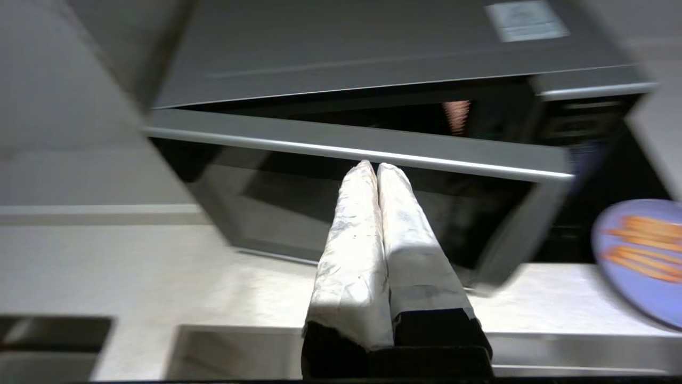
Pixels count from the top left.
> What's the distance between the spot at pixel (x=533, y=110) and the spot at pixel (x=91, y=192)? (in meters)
About 0.789 meters apart.
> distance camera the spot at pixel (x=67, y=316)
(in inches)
It's 22.3 inches away.
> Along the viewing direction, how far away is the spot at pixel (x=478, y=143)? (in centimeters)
About 27.3 centimeters.
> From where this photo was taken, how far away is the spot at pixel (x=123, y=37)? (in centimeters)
Approximately 39.4 centimeters.
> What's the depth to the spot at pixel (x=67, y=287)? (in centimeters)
58.8 centimeters.
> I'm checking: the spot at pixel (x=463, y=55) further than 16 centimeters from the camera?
yes
